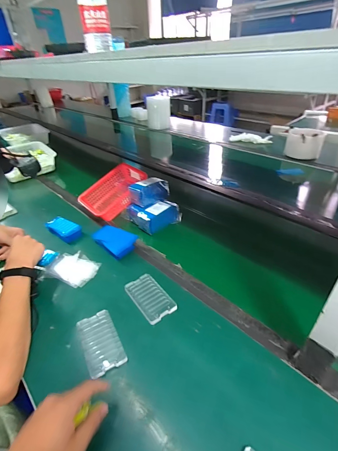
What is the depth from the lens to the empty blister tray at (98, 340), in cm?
48.3
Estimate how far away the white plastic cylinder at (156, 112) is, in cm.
180.3
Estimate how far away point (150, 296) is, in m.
0.556
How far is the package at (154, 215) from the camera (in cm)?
81.8
